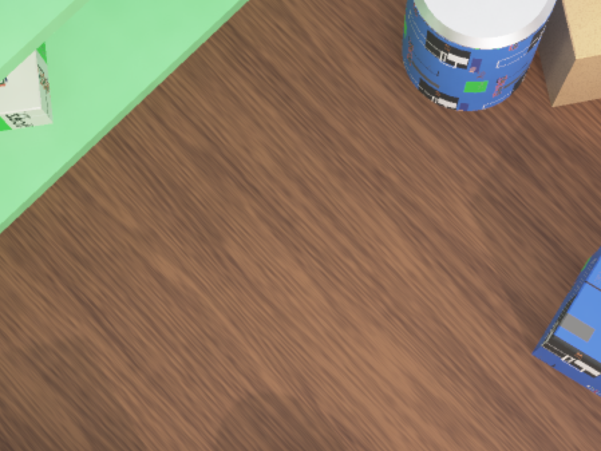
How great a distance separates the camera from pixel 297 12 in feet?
2.420

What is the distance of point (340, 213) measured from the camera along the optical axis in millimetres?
711

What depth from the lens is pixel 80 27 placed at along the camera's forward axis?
0.729 metres

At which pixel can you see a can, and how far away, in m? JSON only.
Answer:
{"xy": [477, 8], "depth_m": 0.617}

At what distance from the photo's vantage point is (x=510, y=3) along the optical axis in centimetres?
61.7

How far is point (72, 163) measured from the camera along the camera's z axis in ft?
2.368

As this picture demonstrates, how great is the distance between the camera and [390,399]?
688 millimetres

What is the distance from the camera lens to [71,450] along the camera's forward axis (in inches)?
27.13

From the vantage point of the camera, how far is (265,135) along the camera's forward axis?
0.722m
